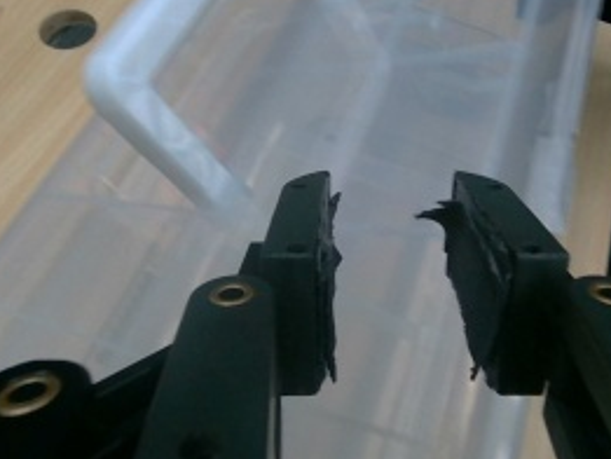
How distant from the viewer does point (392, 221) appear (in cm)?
39.8

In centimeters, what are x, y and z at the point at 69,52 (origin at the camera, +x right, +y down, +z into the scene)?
(-20.9, -15.8, 47.1)

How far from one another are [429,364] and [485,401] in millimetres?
97

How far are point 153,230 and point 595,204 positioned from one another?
366mm

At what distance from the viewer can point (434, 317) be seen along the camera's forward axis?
0.370m

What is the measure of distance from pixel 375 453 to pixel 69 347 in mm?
217

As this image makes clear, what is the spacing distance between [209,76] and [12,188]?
180 mm

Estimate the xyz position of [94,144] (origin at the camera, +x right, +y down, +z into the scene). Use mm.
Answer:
(-170, -70, 431)

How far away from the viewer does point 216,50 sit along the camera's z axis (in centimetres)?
47.1

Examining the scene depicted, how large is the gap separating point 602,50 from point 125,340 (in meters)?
0.519

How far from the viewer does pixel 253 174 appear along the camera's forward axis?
414 millimetres

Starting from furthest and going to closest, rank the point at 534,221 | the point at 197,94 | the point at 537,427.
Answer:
the point at 197,94
the point at 537,427
the point at 534,221

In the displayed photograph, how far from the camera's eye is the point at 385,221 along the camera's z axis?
1.306 ft

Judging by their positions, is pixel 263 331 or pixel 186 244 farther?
pixel 186 244

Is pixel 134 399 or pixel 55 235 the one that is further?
pixel 55 235

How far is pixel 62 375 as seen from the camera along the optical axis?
0.065 m

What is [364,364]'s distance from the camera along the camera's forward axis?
35.6 centimetres

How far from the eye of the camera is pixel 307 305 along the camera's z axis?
8.0cm

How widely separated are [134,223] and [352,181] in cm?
17.1

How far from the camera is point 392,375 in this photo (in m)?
0.353

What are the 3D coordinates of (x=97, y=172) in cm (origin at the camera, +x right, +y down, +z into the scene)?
(-16.4, -4.6, 42.0)

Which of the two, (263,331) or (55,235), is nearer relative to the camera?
(263,331)

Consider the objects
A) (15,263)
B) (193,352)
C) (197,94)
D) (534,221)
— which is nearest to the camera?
(193,352)
